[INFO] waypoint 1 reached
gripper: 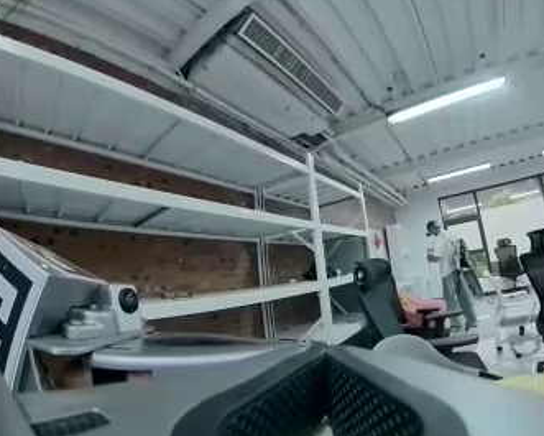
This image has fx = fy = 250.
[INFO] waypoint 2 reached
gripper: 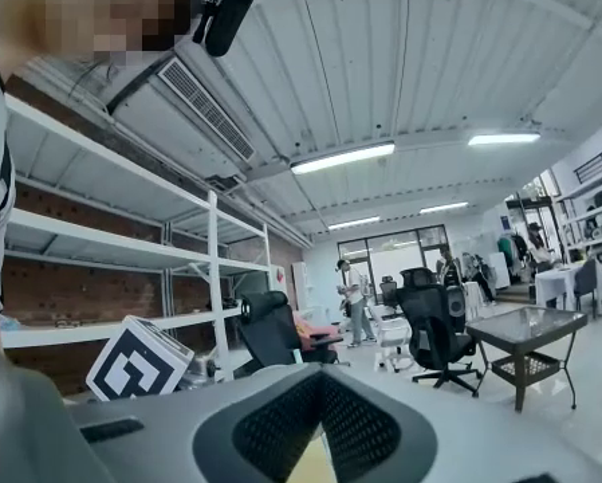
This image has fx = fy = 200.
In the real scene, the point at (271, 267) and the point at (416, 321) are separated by 1.6 meters, point to point.
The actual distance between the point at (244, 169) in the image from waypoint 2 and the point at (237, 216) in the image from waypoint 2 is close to 0.7 meters.
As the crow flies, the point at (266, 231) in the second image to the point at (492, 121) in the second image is 3.2 meters.
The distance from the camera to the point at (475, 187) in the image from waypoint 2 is 3.2 meters.
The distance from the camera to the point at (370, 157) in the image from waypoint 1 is 3.5 meters.
